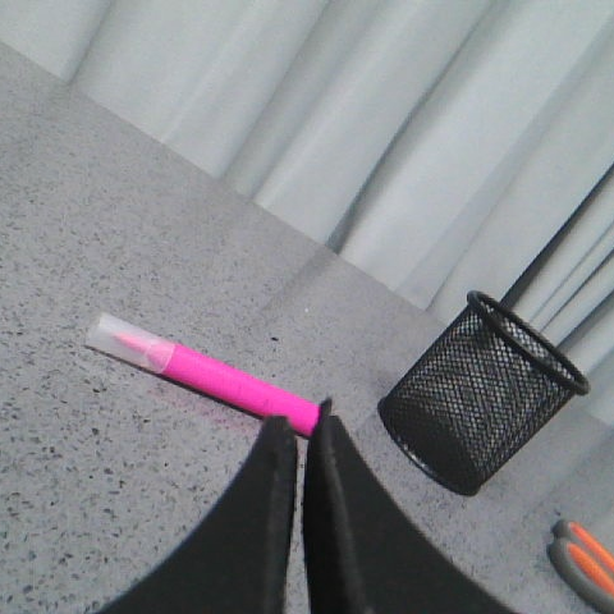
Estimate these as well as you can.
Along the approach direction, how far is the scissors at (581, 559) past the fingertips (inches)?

The scissors at (581, 559): 8.0in.

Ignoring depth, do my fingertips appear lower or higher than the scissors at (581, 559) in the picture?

In the picture, the fingertips appear higher than the scissors at (581, 559).

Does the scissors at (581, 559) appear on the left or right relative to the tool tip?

Pretty sure it's right.

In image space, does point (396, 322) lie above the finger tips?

Yes.

